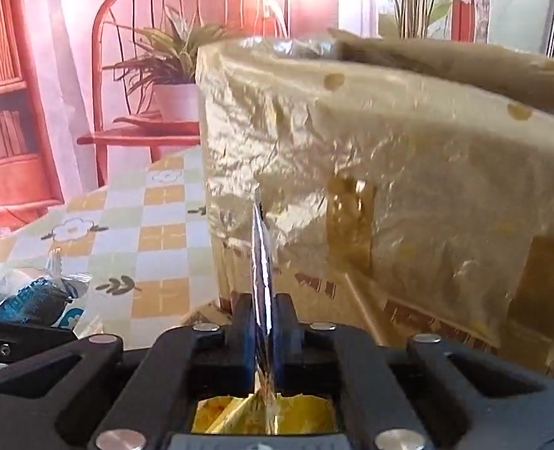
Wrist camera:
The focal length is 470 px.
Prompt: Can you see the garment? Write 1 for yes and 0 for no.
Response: 0

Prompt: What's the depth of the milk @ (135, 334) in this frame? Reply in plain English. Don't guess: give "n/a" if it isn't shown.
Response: n/a

Prompt: Let me check the distance from the point at (508, 195) to the point at (525, 301). Reply in plain English.
Response: approx 5.5 cm

Prompt: Is the plastic-lined cardboard box @ (453, 188) farther from the camera than the point at (78, 21)? Write 1 for yes and 0 for no. Don't guess: give "n/a" if it isn't shown.
Response: 0

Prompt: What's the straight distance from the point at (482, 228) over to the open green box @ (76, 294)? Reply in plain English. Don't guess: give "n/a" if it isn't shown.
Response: n/a

